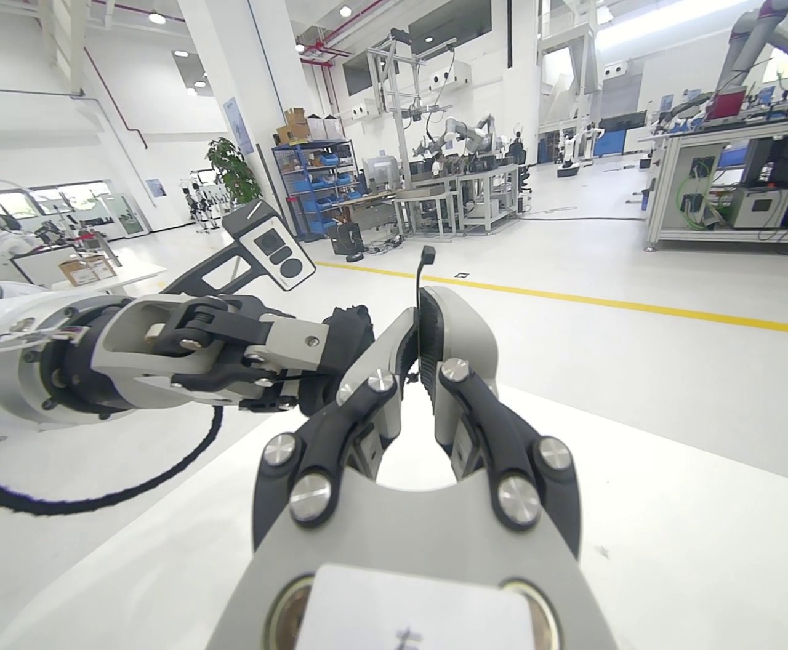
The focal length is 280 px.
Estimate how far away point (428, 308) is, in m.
0.119
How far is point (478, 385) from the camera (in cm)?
8.5
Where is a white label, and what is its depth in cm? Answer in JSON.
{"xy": [357, 608], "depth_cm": 4.3}
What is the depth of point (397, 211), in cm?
421.2
